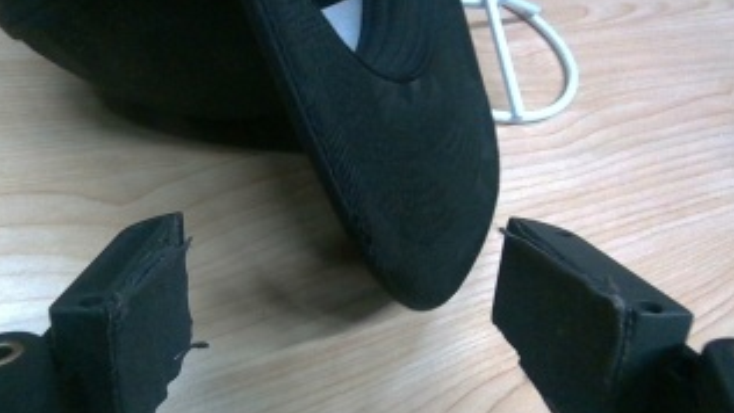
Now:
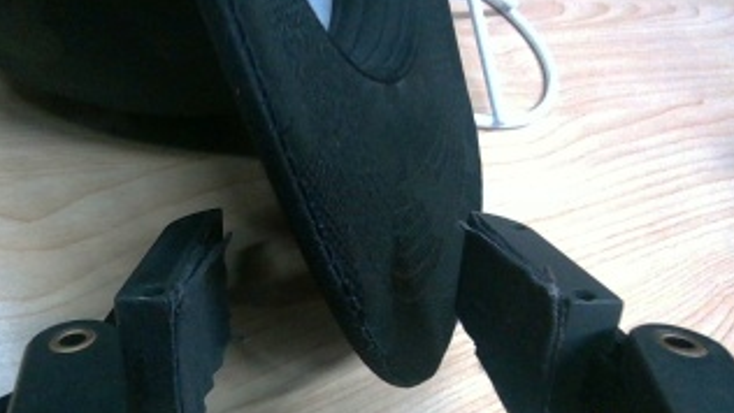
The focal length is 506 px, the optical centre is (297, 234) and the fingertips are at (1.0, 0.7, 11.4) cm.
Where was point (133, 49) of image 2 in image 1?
[207, 63]
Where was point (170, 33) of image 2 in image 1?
[234, 49]
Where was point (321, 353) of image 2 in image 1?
[356, 307]
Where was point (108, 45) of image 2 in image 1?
[189, 60]
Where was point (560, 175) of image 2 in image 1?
[577, 162]
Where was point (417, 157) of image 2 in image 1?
[432, 145]
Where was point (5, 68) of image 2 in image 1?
[109, 88]
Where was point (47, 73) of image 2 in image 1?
[140, 89]
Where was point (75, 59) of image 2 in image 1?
[165, 72]
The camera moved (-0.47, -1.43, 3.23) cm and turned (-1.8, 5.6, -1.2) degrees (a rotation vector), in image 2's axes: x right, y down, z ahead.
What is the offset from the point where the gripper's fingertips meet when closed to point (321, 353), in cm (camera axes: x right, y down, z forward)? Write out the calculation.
Match in image 1: (356, 307)
Lens distortion: small
Without the rotation = (356, 307) rotated by (1.8, -5.6, 1.2) degrees = (305, 291)
Parallax in y = 291 - 353 = -62 px
Pixels from centre = 291 - 234 = 57 px
Depth = (focal length · move down - pixels from centre · move ahead) / parallax = (506 · (-1.43) - 57 · 3.23) / (-62) = (-723.58 - 184.11) / (-62) = -907.69 / (-62) = 14.6 cm
Right of the camera = (x - centre x) · depth / focal length = (321 - 297) · 14.6 / 506 = 0.7 cm
Down from the camera = (y - centre y) · depth / focal length = (353 - 234) · 14.6 / 506 = 3.4 cm
Offset = (right, down, depth) - fingertips = (0.7, 3.4, 14.6) - (1.0, 0.7, 11.4) = (-0.3, 2.7, 3.2) cm
Between the fingers? no
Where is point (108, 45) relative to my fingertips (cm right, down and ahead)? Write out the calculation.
Match in image 1: (189, 60)
Lens distortion: small
Without the rotation = (189, 60) rotated by (1.8, -5.6, 1.2) degrees = (138, 34)
Parallax in x = 138 - 108 = 30 px
Pixels from centre = 138 - 297 = -159 px
Depth = (focal length · move right - pixels from centre · move ahead) / parallax = (506 · (-0.47) - (-159) · 3.23) / 30 = (-237.82 - (-513.57)) / 30 = 275.75 / 30 = 9.2 cm
Right of the camera = (x - centre x) · depth / focal length = (108 - 297) · 9.2 / 506 = -3.4 cm
Down from the camera = (y - centre y) · depth / focal length = (45 - 234) · 9.2 / 506 = -3.4 cm
Offset = (right, down, depth) - fingertips = (-3.4, -3.4, 9.2) - (1.0, 0.7, 11.4) = (-4.4, -4.1, -2.2) cm
Between the fingers? no
